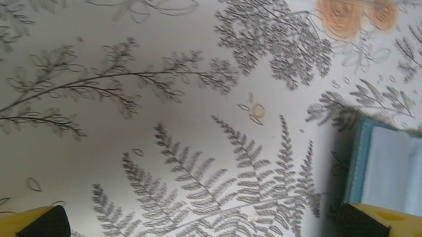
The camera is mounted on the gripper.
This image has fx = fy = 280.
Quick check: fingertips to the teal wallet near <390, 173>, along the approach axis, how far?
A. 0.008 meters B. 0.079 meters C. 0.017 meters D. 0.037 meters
B.
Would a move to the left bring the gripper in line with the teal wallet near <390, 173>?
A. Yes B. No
B.
